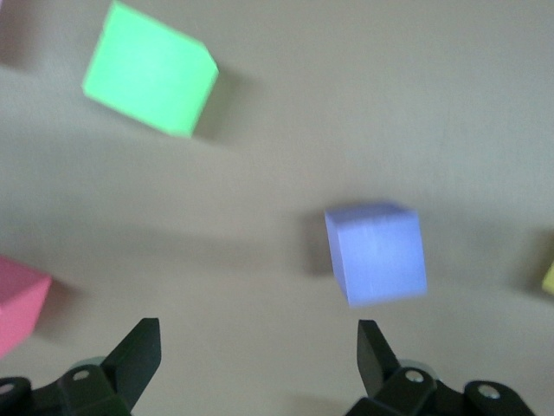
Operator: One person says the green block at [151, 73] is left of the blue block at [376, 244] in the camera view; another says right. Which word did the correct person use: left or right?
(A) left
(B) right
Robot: A
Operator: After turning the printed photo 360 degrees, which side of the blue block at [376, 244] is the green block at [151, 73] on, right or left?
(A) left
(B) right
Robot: A
